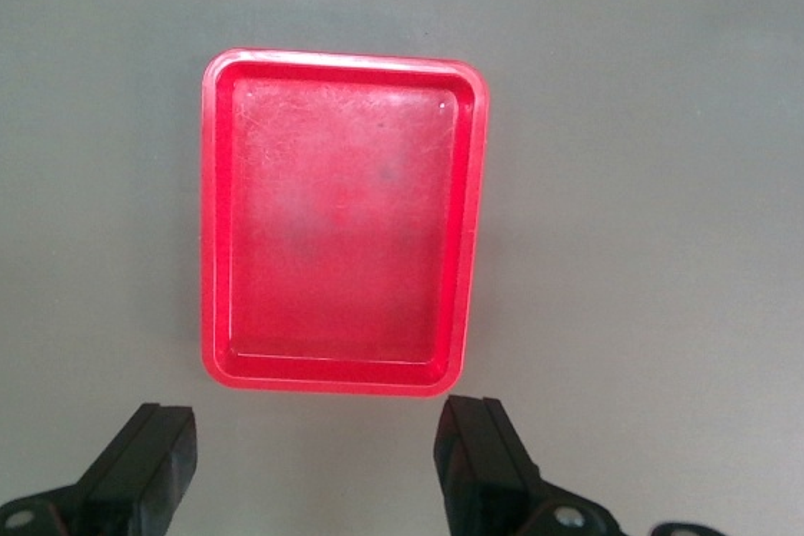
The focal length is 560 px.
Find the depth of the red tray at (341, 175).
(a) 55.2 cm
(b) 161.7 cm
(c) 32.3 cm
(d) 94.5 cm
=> (a)
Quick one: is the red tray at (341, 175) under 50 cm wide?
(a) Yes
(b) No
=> (a)
